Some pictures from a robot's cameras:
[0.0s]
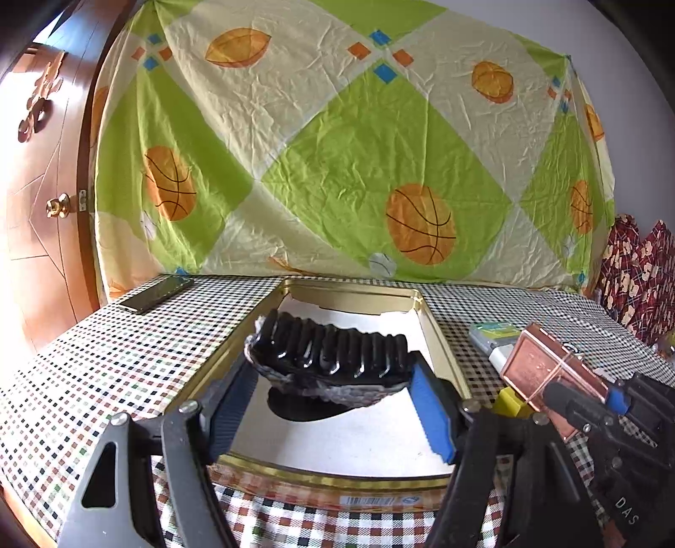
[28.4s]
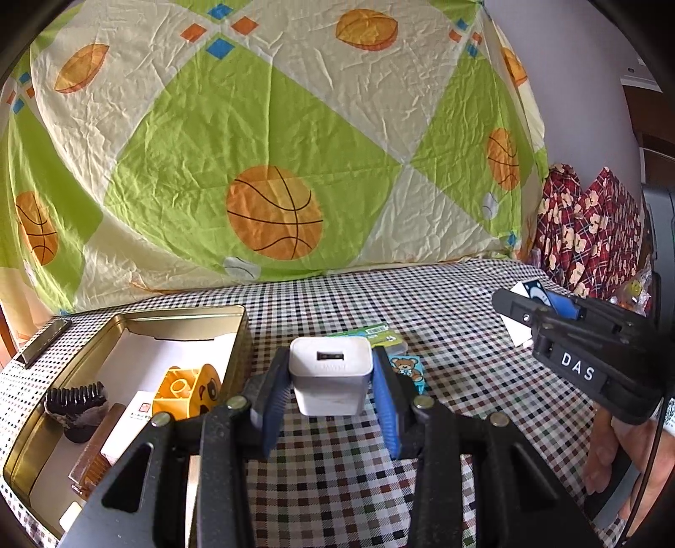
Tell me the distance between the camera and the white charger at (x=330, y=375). 0.105 metres
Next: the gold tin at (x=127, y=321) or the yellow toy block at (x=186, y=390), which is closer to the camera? the yellow toy block
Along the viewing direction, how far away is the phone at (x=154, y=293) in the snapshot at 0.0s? 0.392 metres
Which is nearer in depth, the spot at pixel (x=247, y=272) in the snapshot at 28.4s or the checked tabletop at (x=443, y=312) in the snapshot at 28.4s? the checked tabletop at (x=443, y=312) in the snapshot at 28.4s
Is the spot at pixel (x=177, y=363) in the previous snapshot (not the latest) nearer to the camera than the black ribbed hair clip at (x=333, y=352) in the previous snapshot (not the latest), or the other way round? the black ribbed hair clip at (x=333, y=352) in the previous snapshot (not the latest)
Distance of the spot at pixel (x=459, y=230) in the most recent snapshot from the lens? 0.498 metres
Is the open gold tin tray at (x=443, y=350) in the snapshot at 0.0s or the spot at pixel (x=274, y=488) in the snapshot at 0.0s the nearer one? the spot at pixel (x=274, y=488) in the snapshot at 0.0s
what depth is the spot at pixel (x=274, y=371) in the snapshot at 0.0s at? 0.100 metres
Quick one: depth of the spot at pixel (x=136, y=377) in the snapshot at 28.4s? 0.212 metres
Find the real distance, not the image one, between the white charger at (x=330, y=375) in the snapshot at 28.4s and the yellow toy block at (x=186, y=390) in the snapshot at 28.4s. 0.101 metres
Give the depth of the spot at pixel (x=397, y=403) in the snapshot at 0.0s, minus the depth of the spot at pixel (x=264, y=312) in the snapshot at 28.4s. -0.159 metres
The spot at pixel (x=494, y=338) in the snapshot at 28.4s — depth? 0.277 metres
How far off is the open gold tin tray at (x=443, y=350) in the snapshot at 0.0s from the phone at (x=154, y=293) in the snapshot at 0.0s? 0.462 metres
